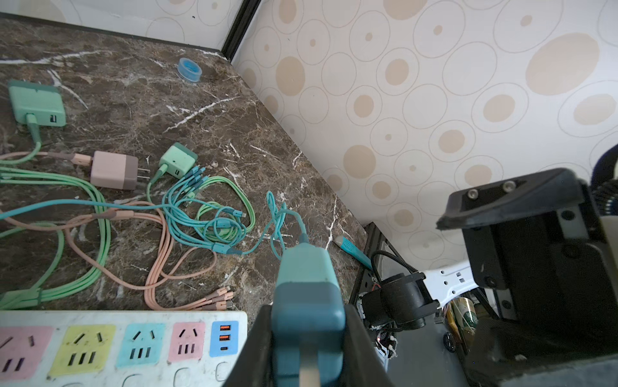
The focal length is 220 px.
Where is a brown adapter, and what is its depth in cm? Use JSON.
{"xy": [114, 167], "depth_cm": 28.2}
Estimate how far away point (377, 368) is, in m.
0.061
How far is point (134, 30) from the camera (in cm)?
48.5
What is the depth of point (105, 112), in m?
0.337
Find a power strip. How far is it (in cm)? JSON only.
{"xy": [71, 348], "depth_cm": 18.4}
